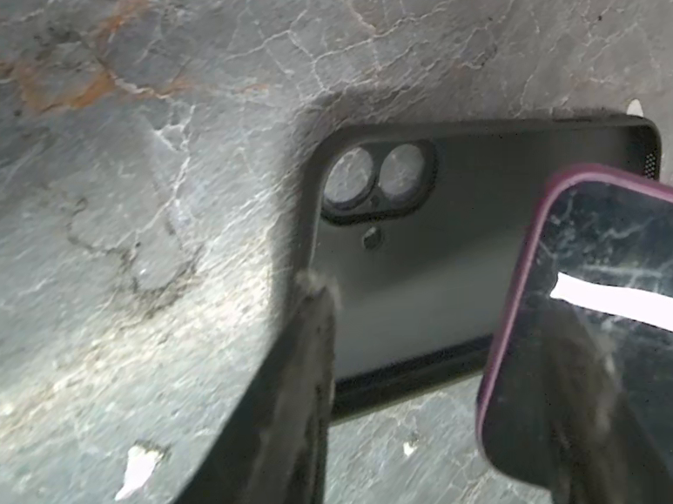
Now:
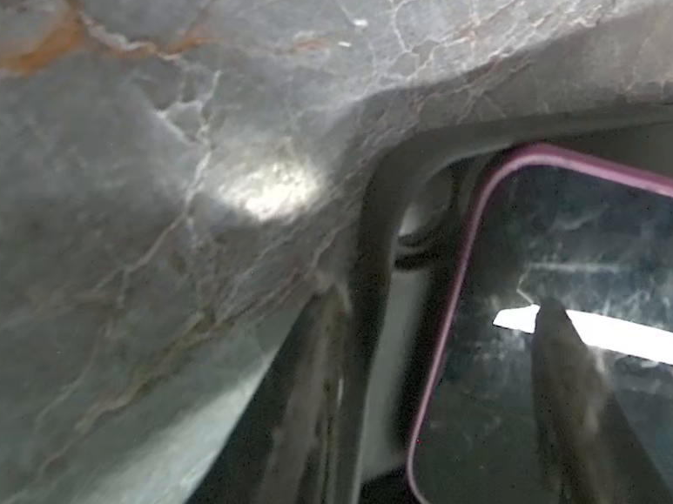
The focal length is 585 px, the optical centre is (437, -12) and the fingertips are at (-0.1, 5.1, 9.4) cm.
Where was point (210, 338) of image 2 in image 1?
[192, 283]
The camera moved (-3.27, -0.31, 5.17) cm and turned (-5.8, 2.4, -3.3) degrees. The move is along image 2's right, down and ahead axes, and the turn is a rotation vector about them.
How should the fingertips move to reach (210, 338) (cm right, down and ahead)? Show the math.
Same point in image 1: (192, 283)
Lens distortion: small
Corrected for the turn = (192, 283) rotated by (5.8, -2.4, 3.3) degrees = (159, 202)
Shift in y = 202 − 338 = -136 px
Pixels from centre = 202 − (-12) = 214 px
Depth = (focal length × move down − pixels from centre × move ahead) / shift = (585 × (-0.31) − 214 × 5.17) / (-136) = (-181.35 − 1106.38) / (-136) = -1287.73 / (-136) = 9.5 cm
Right of the camera ≈ -3.7 cm
Down from the camera ≈ 5.3 cm
Offset = (right, down, depth) − fingertips = (-3.7, 5.3, 9.5) − (-0.1, 5.1, 9.4) = (-3.6, 0.2, 0.1) cm
Would the fingertips close on that exact spot? maybe
